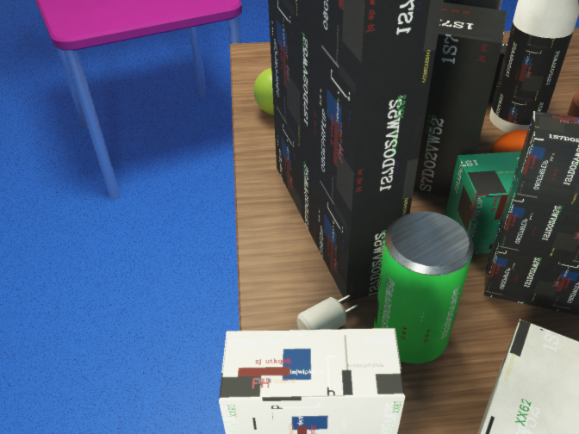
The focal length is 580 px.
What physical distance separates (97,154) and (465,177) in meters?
1.144

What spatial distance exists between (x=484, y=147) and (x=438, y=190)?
118mm

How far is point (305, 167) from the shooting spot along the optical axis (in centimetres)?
56.1

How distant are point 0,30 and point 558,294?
2.423 metres

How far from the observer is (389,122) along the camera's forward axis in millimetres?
411

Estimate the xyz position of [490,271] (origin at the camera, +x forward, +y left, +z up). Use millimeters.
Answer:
(519, -184, -50)

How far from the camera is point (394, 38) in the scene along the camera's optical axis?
0.366m

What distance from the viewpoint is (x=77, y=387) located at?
46.40 inches

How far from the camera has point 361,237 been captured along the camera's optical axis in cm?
48.3

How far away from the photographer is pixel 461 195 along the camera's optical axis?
568mm

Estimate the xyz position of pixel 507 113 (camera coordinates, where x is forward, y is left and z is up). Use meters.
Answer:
(0.716, -0.276, 0.131)

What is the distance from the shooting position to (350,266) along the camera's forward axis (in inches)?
19.85

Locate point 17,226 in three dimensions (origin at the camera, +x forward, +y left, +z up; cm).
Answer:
(152.2, 68.7, -2.5)

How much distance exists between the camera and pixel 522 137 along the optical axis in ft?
2.015

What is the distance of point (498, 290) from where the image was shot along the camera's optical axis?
0.528m
